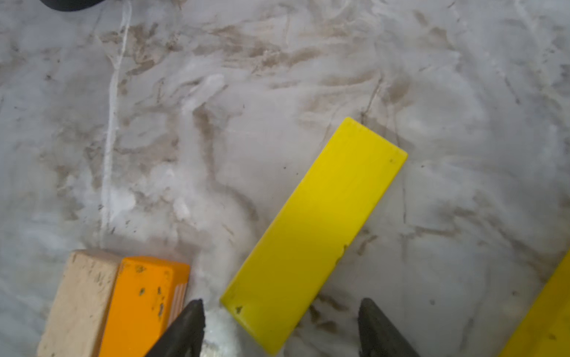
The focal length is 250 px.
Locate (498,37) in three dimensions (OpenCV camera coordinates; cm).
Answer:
(10.0, -6.1, 11.5)

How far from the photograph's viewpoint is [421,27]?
0.124 m

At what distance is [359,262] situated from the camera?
0.107m

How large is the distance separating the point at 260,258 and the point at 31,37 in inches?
9.37

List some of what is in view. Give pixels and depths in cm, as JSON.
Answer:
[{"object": "orange block", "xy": [142, 309], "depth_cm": 10.6}, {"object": "yellow block", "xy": [314, 228], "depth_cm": 9.9}, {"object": "bare wood block", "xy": [74, 316], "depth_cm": 11.2}]

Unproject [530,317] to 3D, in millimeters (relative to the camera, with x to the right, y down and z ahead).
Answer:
(85, 45, 88)

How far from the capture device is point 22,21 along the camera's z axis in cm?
18.9

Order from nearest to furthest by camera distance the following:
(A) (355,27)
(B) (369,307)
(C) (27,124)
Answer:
(B) (369,307) < (A) (355,27) < (C) (27,124)

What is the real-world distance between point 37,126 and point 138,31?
3.50 inches

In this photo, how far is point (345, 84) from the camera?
0.410 ft

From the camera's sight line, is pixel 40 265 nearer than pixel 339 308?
No

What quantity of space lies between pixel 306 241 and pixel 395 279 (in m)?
0.040

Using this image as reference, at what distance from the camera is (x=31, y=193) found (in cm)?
14.9

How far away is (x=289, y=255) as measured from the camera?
9.9cm

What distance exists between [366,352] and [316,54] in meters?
0.127

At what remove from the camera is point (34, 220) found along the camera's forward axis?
0.474 feet

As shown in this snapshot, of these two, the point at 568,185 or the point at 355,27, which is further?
the point at 355,27

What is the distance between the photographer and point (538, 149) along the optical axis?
0.103 metres
